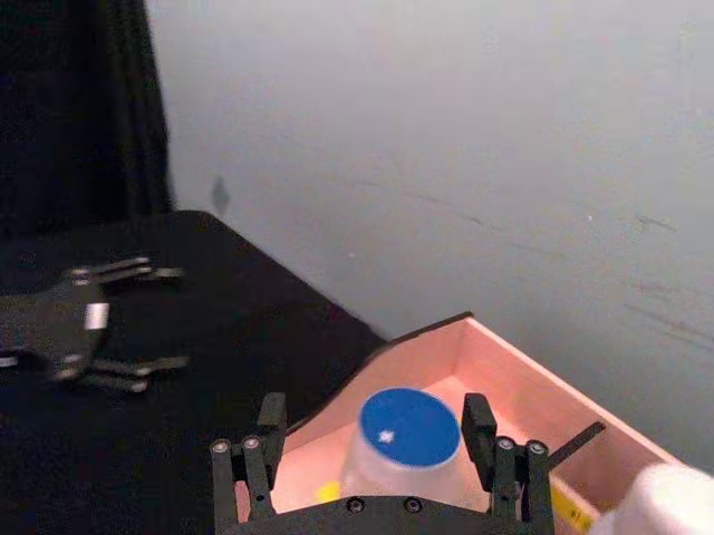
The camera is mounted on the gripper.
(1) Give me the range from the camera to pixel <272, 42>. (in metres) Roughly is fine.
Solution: about 0.52 metres
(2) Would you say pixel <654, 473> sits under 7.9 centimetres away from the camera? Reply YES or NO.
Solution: NO
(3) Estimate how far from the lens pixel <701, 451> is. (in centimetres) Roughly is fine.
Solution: about 29 centimetres
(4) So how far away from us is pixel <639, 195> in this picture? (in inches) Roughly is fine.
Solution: about 11 inches
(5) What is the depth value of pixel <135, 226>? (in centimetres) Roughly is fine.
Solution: about 73 centimetres
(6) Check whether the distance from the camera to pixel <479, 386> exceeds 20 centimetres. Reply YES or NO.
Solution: YES
